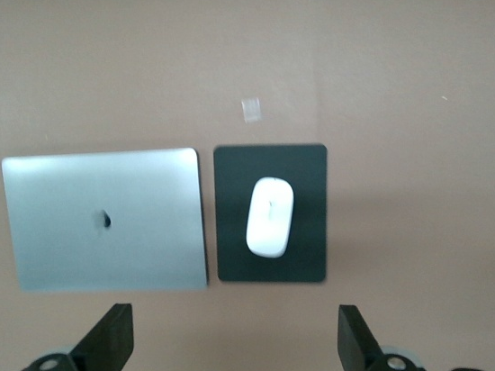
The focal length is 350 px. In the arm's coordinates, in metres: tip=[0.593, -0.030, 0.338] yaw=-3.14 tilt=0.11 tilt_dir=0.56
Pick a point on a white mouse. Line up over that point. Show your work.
White mouse: at (272, 195)
Going straight down, the gripper lands at: (274, 189)
Error right in the picture ~ -0.002 m
Error up in the picture ~ -0.009 m
Picture right, in the arm's axes = (cos(yaw), sin(yaw)) = (cos(-3.14), sin(-3.14)) = (-1.000, -0.002)
Picture up, in the arm's axes = (-sin(yaw), cos(yaw)) = (0.002, -1.000)
Move = error right * picture right + error up * picture up = -0.002 * (-1.000, -0.002) + (-0.009) * (0.002, -1.000) = (0.002, 0.009) m
Target = tip + move = (0.593, -0.030) + (0.002, 0.009) = (0.595, -0.021) m
Length of the move = sqrt(0.002**2 + 0.009**2) = 0.009 m
Lined up before moving (within 0.02 m)? 0.009 < 0.02, so yes
